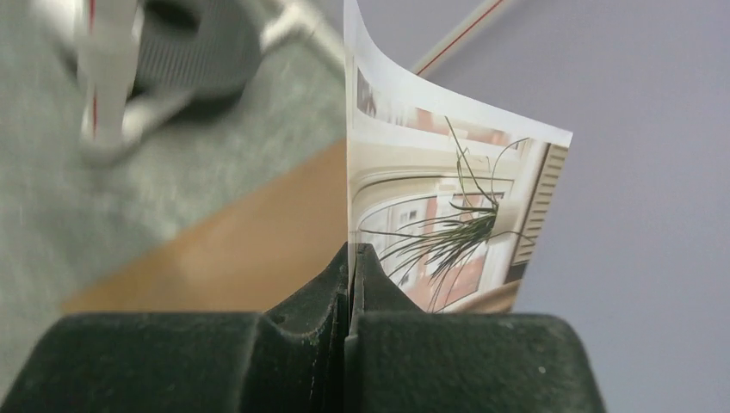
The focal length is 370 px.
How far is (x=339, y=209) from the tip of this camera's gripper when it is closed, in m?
0.375

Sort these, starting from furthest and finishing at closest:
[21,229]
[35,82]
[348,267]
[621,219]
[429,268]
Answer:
[621,219] > [35,82] > [21,229] > [429,268] > [348,267]

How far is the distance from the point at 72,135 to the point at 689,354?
0.768 m

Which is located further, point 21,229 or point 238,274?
point 238,274

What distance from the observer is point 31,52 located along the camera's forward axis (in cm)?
36.3

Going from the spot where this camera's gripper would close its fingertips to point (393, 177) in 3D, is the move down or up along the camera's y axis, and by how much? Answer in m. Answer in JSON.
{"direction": "up", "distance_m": 0.032}

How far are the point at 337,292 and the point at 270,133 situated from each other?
44.0 cm

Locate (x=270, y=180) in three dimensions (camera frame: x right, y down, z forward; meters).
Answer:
(-0.128, -0.031, 0.471)

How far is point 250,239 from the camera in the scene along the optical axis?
42.7 cm

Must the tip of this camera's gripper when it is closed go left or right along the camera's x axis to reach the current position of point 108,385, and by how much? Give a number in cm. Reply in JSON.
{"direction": "left", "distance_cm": 1.6}

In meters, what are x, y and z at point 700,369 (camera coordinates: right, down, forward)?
(0.431, 0.216, 0.486)

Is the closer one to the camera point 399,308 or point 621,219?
point 399,308

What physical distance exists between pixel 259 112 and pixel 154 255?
9.06 inches

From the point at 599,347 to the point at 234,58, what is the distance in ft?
2.140

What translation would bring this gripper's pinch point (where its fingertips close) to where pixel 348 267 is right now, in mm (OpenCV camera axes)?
(-1, 0, -37)

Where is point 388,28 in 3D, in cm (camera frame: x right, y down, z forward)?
(2.6, -27.7, 58.5)

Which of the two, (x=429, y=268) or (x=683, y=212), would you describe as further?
(x=683, y=212)

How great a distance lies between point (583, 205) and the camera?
504mm

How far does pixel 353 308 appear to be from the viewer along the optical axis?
0.083m

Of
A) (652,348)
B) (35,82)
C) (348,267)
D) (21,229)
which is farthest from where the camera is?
(652,348)

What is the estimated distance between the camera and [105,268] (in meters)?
0.336

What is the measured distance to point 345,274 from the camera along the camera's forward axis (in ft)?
0.349

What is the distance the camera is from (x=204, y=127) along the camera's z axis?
44.3 centimetres

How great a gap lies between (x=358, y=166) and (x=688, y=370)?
1.957 feet

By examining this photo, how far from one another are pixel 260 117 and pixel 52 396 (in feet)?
1.641

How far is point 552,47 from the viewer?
45.6cm

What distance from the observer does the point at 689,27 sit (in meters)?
0.370
